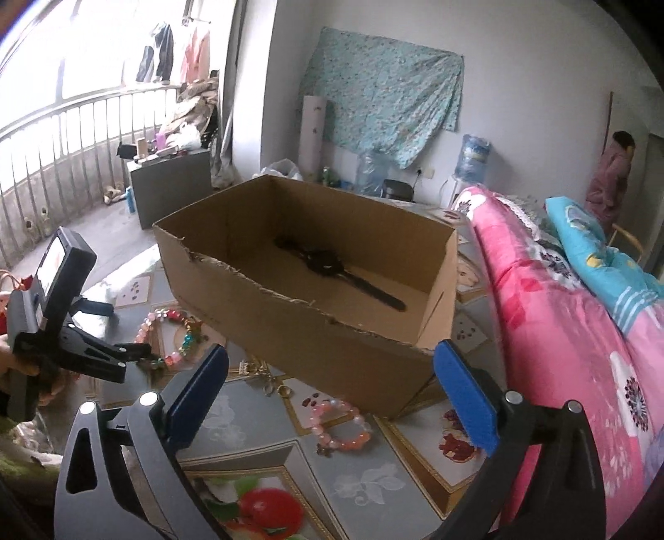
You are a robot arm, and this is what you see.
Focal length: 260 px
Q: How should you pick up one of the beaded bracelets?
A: Pinch it gently by a few beads and lift slowly so you don't snag or snap the string.
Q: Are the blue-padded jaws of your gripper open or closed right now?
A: Wide open
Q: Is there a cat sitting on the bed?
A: No, there isn't.
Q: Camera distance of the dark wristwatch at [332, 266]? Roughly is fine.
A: Approximately 39 cm.
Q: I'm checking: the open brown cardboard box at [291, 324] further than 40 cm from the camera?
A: No.
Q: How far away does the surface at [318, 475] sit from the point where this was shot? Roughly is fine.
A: Approximately 17 cm.
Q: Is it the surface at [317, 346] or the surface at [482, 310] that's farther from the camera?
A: The surface at [482, 310].
